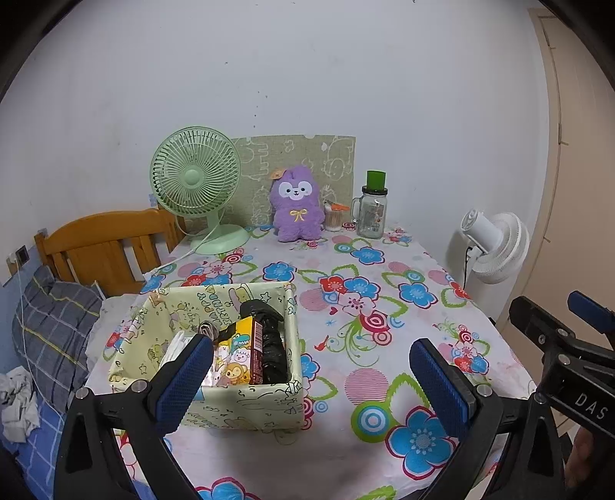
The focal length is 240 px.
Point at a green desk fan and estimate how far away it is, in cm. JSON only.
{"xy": [196, 184], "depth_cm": 44.8}
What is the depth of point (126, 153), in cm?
54.8
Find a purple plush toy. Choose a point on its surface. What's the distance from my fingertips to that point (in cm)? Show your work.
Where the fingertips would meet: pixel (309, 330), depth ≈ 13.1 cm
Purple plush toy: pixel (296, 209), depth ≈ 61.2 cm
Ahead = object depth - fingertip depth = 61.2 - 13.1 = 48.1 cm
Right of the fingertips ≈ -3.6 cm
Down from the fingertips ≈ -19.1 cm
Distance = sqrt(ahead^2 + right^2 + down^2) = sqrt(48.1^2 + (-3.6)^2 + (-19.1)^2) = 51.9 cm
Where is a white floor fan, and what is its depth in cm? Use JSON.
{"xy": [496, 246], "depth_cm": 65.0}
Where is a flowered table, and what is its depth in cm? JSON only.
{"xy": [369, 307], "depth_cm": 39.7}
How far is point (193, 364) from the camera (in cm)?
8.7
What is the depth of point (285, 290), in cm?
29.3
